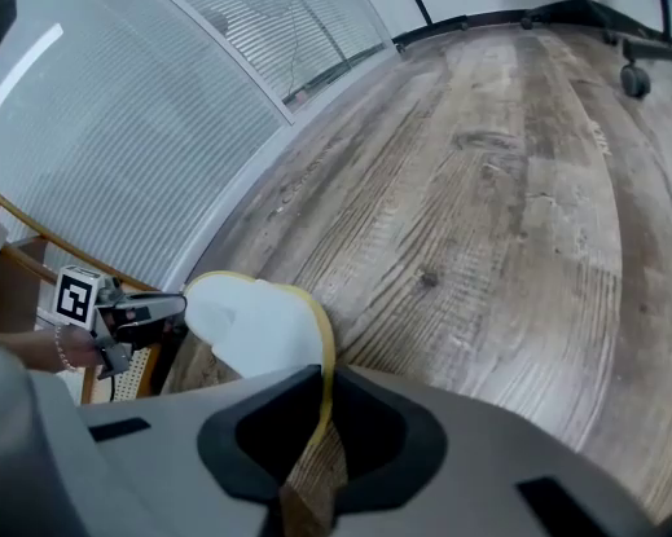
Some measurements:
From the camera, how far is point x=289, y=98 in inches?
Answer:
That's 24.4 inches.
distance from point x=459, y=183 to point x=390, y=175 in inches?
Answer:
Approximately 3.6 inches.
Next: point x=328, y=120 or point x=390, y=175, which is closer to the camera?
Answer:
Point x=390, y=175 is closest.
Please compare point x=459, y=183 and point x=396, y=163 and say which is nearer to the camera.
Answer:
point x=459, y=183
